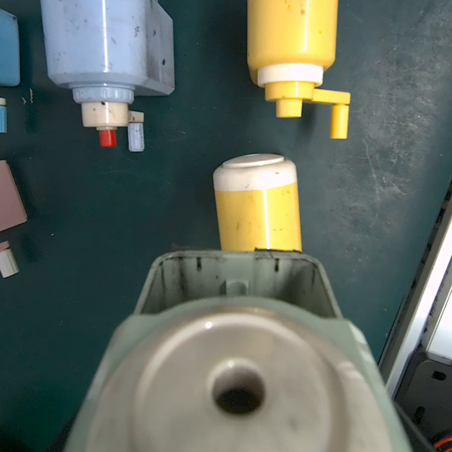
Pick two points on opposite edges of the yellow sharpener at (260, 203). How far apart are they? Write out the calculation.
Actual span ≈ 4.4 cm
Edge pixels: (216, 207), (298, 201)
Span in pixels = √((298 - 216)² + (207 - 201)²) = 82 px
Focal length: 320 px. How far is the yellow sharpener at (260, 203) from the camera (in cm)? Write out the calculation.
Distance = focal length · actual span / span in pixels = 320 · 4.4 / 82 = 17.2 cm
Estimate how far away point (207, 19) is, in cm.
23.6
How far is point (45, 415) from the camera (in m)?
0.291
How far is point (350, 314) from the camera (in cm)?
25.5
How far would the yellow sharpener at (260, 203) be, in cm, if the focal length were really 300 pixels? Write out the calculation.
Distance = focal length · actual span / span in pixels = 300 · 4.4 / 82 = 16.1 cm
